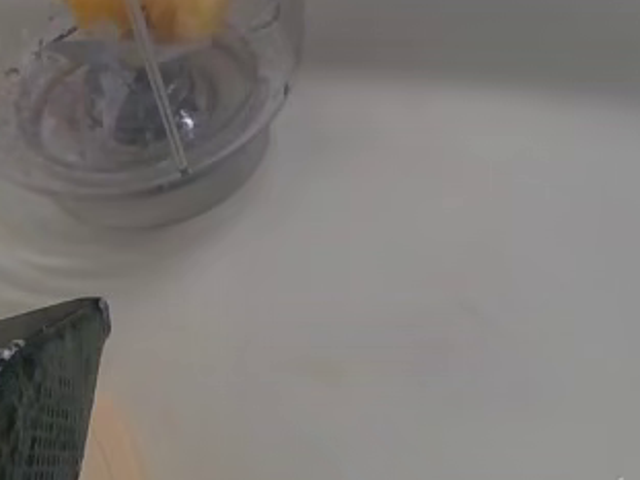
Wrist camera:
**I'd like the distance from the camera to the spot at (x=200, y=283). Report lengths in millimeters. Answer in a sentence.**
In this image, the depth of the spot at (x=200, y=283) is roughly 223 millimeters.

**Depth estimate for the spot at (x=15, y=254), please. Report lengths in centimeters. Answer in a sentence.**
The range from the camera to the spot at (x=15, y=254) is 23.7 centimeters.

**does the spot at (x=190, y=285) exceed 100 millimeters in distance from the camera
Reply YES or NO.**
YES.

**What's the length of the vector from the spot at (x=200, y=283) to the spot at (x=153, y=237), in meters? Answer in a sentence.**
The estimated distance from the spot at (x=153, y=237) to the spot at (x=200, y=283) is 0.024 meters.

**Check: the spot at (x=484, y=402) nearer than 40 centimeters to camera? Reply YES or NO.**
YES.

